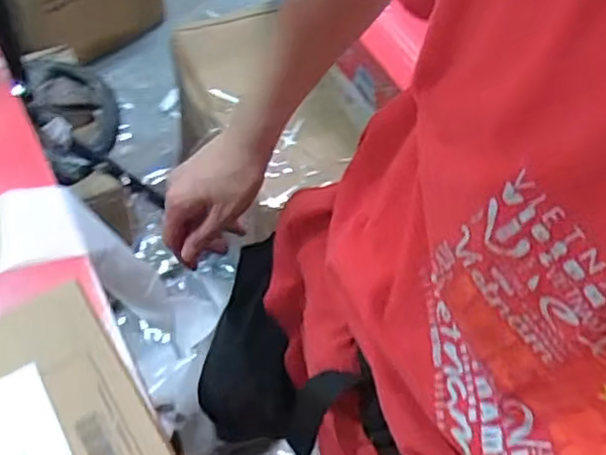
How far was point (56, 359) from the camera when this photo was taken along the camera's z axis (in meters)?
0.48

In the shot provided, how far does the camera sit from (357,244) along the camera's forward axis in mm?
430

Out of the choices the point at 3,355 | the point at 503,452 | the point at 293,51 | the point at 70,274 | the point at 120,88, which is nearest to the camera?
the point at 503,452

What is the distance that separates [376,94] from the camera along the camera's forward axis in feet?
4.14

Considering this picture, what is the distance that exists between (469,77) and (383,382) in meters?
0.21

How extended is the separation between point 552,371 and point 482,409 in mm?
76

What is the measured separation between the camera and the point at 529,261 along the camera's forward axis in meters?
0.25

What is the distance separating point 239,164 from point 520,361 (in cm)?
34.7

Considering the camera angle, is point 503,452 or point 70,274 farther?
point 70,274

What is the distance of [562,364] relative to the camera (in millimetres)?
268

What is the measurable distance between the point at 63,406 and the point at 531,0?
0.41m

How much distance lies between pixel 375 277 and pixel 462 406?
94mm

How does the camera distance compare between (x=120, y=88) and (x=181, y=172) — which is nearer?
(x=181, y=172)

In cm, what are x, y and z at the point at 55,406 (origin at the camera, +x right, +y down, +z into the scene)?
(-18.0, 12.9, 46.4)

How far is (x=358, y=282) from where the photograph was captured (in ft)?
1.37

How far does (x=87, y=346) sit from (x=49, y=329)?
0.03 meters

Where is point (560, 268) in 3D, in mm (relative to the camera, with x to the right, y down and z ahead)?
(89, 14, 238)

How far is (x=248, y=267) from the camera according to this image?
2.194ft

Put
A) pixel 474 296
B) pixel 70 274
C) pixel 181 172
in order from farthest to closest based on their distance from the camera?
pixel 70 274 > pixel 181 172 > pixel 474 296

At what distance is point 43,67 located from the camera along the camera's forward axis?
59.52 inches

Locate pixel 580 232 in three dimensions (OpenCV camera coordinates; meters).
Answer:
(0.091, 0.001, 0.224)

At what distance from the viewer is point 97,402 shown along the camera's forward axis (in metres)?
0.47

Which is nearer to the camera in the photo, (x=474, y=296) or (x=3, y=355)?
(x=474, y=296)
